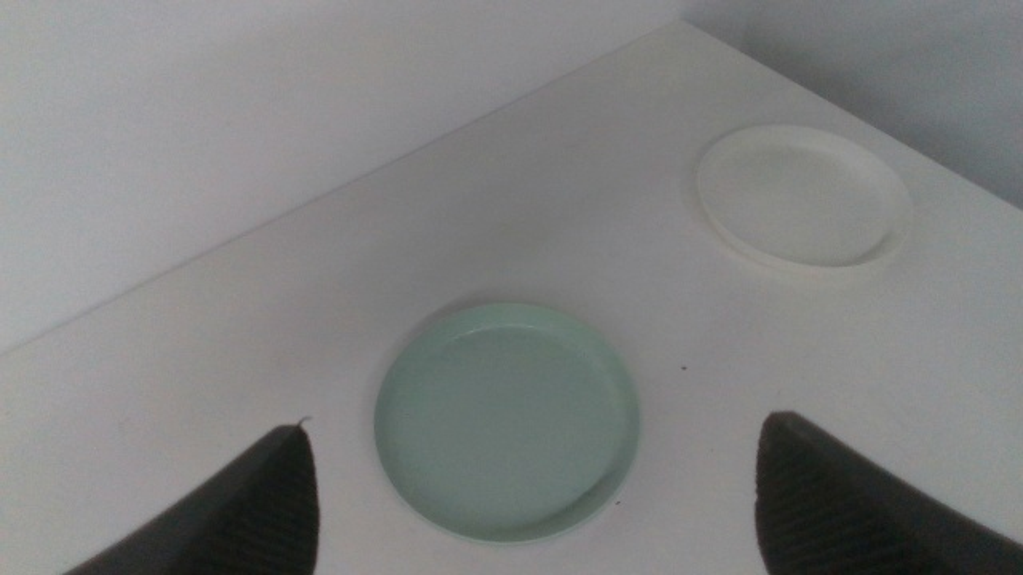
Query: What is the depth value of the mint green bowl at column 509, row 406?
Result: The depth is 54.0cm.
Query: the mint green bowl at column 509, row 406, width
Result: It's about 18.9cm across.
